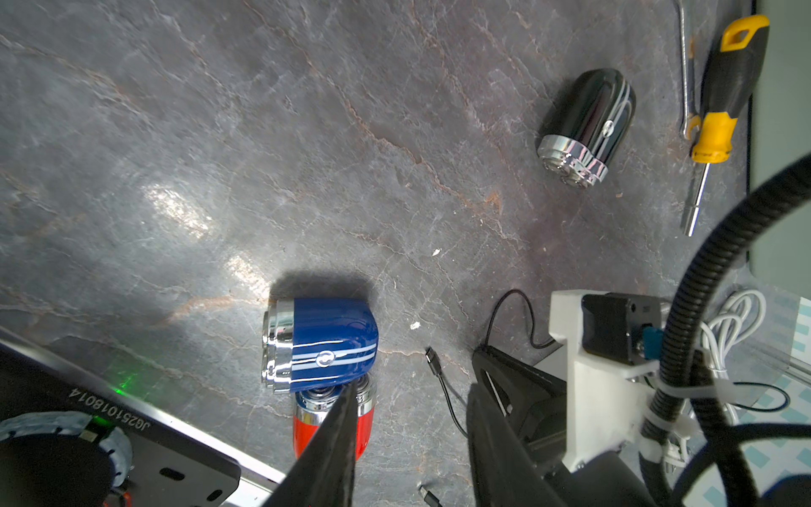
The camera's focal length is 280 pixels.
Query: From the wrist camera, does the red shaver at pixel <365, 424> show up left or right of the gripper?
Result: Left.
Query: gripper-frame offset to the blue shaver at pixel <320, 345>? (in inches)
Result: 2.1 in to the left, 1.5 in down, 2.5 in forward.
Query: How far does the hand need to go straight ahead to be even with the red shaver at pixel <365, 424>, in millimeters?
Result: Roughly 66 mm.
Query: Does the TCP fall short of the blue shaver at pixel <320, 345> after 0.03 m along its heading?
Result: Yes.
